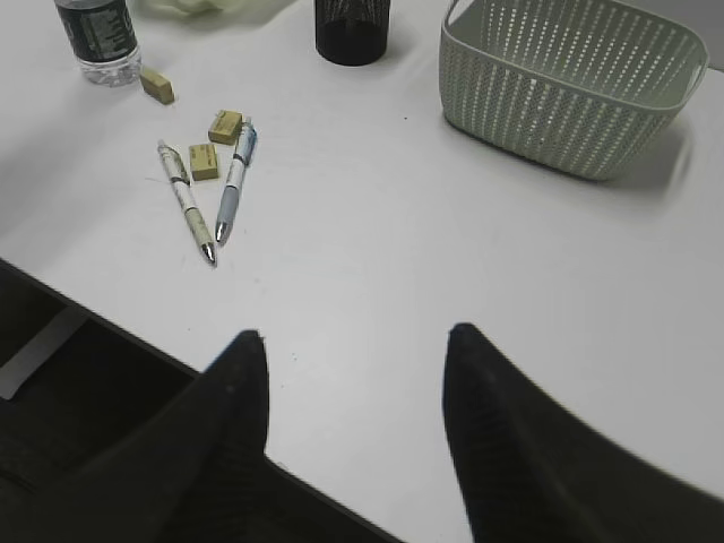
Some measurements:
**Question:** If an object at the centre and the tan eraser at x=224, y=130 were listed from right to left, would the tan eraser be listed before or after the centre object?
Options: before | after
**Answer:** after

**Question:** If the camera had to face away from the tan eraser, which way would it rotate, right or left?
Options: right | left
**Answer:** right

